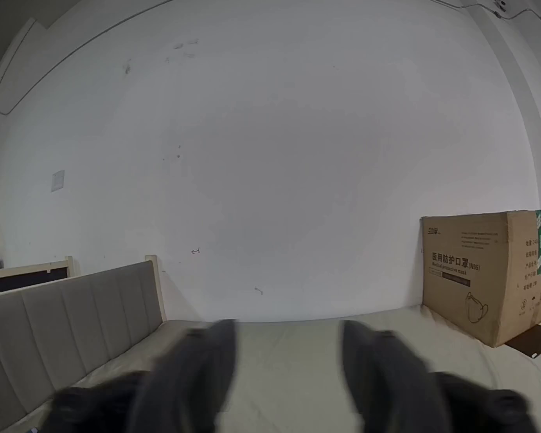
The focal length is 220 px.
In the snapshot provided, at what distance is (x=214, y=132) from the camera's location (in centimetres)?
120.2

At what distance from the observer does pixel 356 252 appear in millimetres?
1093

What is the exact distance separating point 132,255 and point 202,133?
33.50 inches

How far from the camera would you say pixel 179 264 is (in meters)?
1.182

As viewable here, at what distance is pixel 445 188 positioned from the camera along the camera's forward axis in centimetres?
104.8

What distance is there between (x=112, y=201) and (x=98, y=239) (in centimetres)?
29.4

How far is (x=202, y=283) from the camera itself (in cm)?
116.4

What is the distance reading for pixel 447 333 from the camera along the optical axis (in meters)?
0.632

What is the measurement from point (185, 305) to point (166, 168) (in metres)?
0.804

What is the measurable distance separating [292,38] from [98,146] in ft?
5.116

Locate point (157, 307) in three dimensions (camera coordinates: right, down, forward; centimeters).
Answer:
(-64.7, 50.4, 109.5)

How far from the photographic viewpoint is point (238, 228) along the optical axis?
116.0cm

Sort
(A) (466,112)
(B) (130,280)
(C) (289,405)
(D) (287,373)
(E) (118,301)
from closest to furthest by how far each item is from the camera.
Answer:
(C) (289,405) → (D) (287,373) → (E) (118,301) → (B) (130,280) → (A) (466,112)

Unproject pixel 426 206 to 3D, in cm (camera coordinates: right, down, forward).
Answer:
(88.4, -6.9, 106.0)

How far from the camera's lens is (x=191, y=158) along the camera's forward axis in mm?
1207

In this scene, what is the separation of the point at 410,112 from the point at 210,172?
1.248 metres

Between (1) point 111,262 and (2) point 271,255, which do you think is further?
(1) point 111,262

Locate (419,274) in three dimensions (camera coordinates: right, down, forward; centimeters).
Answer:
(84.1, 32.6, 104.7)

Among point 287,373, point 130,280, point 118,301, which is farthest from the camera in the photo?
point 130,280

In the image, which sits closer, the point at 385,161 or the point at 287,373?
the point at 287,373

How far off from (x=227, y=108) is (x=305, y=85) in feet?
1.573

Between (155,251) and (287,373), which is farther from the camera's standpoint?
(155,251)

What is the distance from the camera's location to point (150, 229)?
1209 mm
